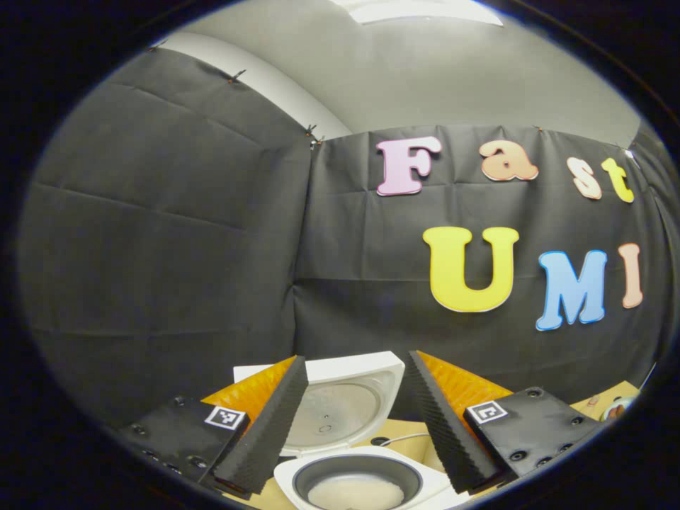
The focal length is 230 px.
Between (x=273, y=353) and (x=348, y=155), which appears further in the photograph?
(x=348, y=155)

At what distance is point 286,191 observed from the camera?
102.1 cm

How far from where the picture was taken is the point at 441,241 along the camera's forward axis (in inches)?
29.45

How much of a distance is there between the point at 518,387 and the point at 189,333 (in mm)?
1144

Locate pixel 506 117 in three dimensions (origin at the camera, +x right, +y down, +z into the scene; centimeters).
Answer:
(184.9, -180.2, 155.5)

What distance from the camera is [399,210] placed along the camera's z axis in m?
0.856

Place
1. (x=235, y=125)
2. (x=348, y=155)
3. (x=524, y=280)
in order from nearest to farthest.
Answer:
(x=524, y=280) → (x=235, y=125) → (x=348, y=155)

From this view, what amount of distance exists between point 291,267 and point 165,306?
0.592 m

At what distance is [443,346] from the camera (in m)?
0.654

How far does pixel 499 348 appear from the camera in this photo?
21.77 inches

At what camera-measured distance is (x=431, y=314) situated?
2.313 ft

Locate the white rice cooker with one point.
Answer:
(434, 489)

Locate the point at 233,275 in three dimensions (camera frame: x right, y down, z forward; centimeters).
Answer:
(-39.2, 8.2, 76.2)

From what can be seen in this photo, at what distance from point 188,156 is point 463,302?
1.105m

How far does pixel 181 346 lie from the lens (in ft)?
1.800

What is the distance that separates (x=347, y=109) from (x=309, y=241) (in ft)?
8.658

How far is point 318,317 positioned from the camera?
0.898 m

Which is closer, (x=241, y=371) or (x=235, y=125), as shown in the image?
(x=241, y=371)
